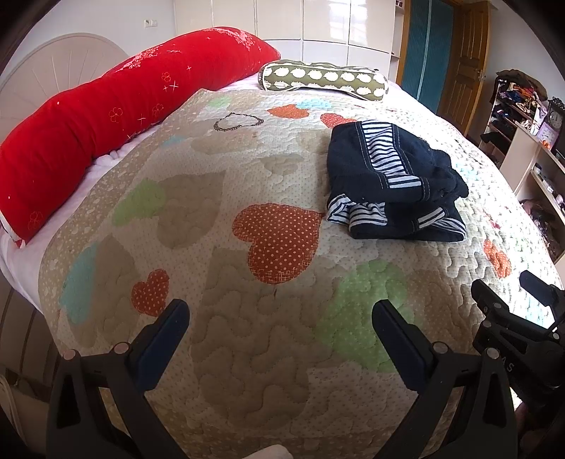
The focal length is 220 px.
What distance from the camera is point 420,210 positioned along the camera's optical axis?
0.587ft

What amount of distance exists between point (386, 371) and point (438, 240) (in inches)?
5.85

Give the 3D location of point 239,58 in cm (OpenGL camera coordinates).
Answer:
(-16.1, 70.2, -62.5)

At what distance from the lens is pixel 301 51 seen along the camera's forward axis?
1.460 metres

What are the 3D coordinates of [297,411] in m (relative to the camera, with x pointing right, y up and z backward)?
(0.012, -0.119, -0.113)

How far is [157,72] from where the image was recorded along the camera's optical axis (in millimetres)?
351

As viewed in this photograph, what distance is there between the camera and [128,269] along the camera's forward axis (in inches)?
6.72

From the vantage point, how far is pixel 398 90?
784 millimetres

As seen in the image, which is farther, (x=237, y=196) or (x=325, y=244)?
(x=237, y=196)

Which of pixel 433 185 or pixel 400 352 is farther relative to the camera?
pixel 433 185

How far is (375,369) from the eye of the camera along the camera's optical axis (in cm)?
12.5

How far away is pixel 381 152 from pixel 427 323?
178mm

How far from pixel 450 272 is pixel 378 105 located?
561mm

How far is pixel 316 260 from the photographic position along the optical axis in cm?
18.2

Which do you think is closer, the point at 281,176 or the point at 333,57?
the point at 281,176

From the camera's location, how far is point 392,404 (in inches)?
4.22

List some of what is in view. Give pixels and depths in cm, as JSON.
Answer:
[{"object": "long red pillow", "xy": [117, 117], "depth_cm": 30.8}, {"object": "green patterned bolster", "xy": [325, 79], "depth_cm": 52.3}, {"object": "quilted heart-pattern bedspread", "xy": [247, 353], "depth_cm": 13.7}]

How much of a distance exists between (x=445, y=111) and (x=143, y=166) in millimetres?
3382
